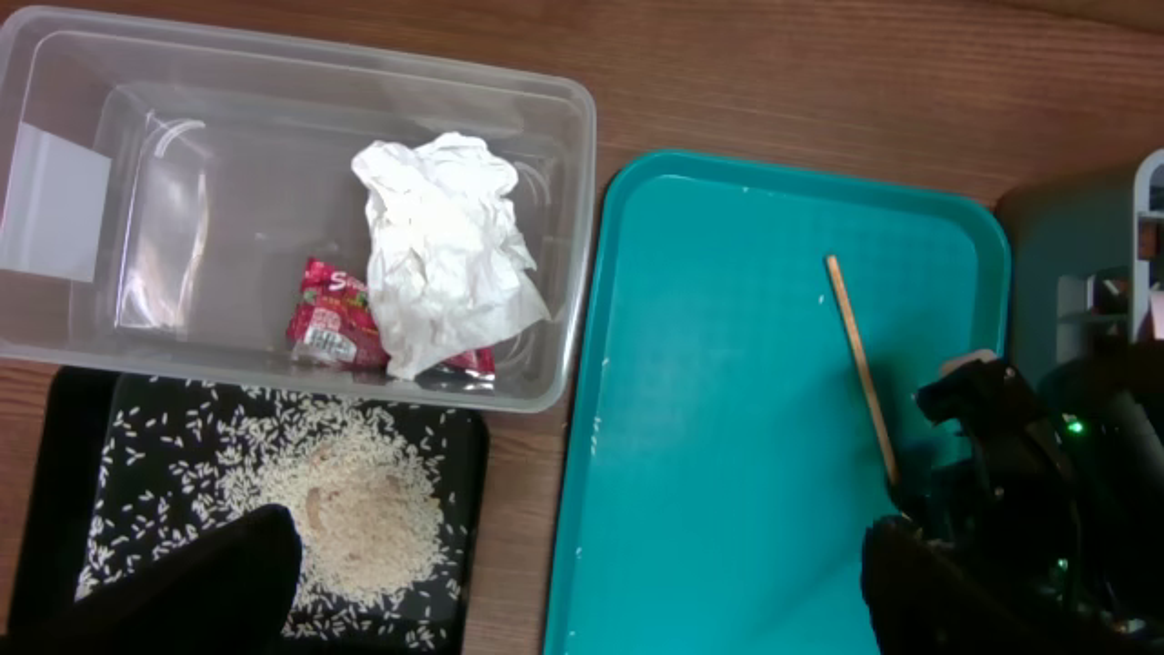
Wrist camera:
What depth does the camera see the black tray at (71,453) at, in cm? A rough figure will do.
I'd estimate 38 centimetres.

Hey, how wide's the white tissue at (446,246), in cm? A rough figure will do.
Somewhere near 10 centimetres.

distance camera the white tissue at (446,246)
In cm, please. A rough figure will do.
It's about 37 centimetres away.

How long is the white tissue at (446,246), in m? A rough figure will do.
Approximately 0.14 metres.

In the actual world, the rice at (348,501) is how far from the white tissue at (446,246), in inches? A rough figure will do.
Roughly 7 inches in a straight line.

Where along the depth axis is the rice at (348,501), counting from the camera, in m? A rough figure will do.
Around 0.40 metres.

